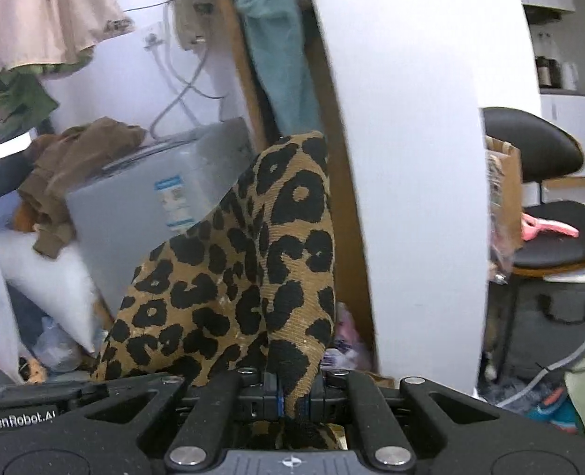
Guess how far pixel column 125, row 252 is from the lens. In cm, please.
84.9 centimeters, roughly.

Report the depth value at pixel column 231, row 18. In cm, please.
79.0 centimeters from the camera.

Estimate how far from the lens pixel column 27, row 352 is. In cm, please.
88.3 centimeters.

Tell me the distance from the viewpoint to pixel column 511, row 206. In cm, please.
64.4 centimeters from the camera.

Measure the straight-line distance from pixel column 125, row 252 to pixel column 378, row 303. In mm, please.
Close to 643 millimeters.

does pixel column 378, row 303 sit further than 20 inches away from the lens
yep

